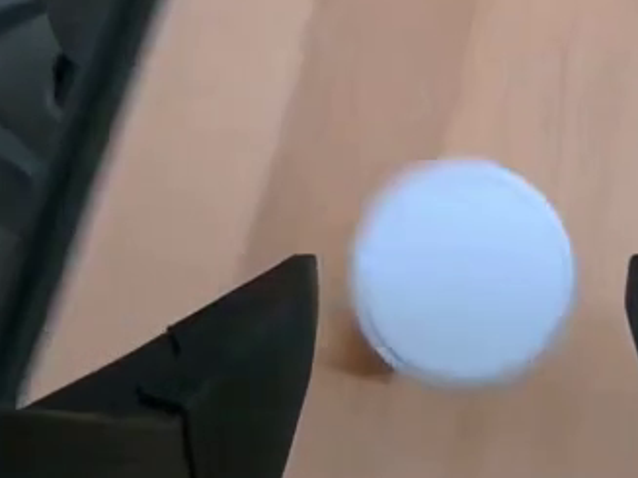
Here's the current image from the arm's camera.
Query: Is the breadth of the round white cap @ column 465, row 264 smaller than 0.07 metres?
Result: yes
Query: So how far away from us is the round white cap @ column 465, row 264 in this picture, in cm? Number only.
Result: 10.4
